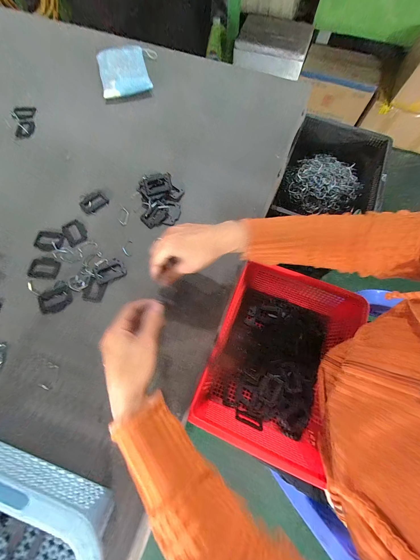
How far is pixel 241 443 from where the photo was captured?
32.0 cm

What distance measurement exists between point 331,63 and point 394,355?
1.788m

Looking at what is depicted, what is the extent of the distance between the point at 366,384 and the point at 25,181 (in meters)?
0.674

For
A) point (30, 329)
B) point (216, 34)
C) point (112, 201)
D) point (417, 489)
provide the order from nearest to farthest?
point (417, 489), point (30, 329), point (112, 201), point (216, 34)

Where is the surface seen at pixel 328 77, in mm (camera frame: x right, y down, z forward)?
(700, -1196, 1288)

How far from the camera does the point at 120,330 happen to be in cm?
25.4

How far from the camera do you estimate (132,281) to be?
38.2 centimetres

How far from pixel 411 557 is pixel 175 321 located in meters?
0.302

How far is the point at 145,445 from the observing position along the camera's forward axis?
0.679ft

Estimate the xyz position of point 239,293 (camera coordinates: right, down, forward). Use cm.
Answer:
(5.7, 2.6, 41.3)

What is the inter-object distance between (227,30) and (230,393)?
65.55 inches

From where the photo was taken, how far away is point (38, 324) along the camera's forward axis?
0.357 m

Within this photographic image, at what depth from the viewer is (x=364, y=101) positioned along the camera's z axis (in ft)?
4.158

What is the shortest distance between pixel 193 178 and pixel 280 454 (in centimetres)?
52.3

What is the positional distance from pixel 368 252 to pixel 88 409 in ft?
1.440

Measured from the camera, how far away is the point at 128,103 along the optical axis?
52.5cm

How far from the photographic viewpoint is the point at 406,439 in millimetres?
154

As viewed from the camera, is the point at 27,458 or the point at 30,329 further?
the point at 30,329

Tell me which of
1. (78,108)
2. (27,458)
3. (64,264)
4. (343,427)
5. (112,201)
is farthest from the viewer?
(78,108)

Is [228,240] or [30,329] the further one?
[30,329]

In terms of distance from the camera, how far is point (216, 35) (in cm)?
121.9

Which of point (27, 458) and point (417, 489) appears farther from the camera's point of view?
point (27, 458)

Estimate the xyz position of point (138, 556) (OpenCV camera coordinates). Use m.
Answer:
(-0.094, 0.363, 0.286)
